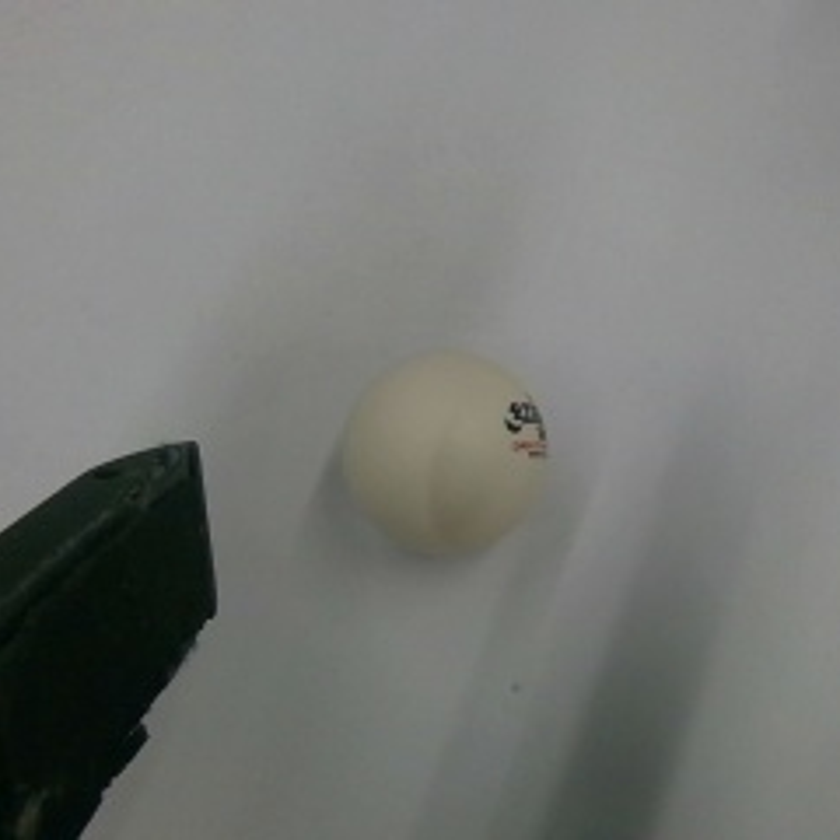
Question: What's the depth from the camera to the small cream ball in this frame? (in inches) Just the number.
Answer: 5.5

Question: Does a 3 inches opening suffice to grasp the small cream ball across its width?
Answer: yep

